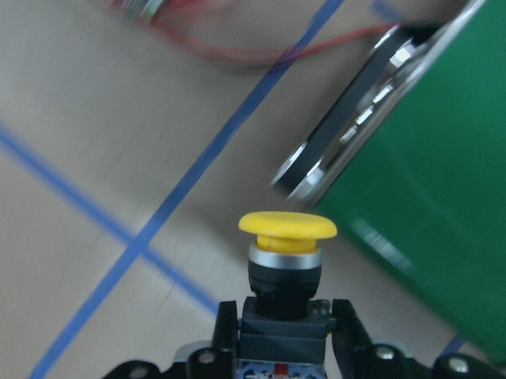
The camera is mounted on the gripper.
What is the maximum extent of the yellow button?
Answer:
35 mm
